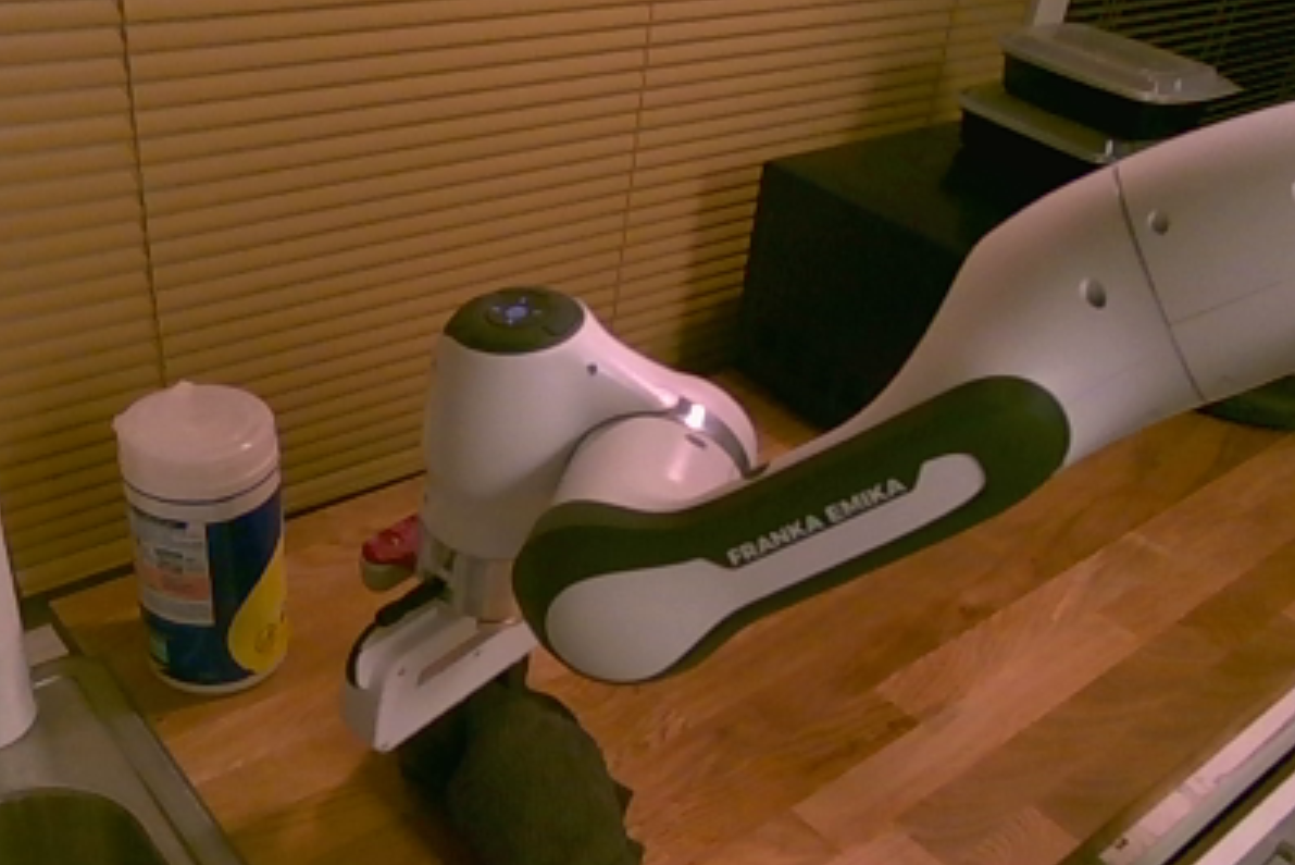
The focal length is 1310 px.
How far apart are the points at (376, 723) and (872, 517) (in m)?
0.318
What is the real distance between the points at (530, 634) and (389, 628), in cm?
12.3
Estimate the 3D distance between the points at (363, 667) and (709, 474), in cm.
22.3
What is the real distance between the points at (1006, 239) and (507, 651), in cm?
38.4
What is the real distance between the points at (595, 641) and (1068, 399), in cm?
22.8
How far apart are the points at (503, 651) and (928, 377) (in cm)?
34.4
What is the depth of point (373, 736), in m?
0.740
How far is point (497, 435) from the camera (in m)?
0.654
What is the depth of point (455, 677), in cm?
76.6
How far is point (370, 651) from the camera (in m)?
0.711
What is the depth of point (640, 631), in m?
0.591
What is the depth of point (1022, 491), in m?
0.542
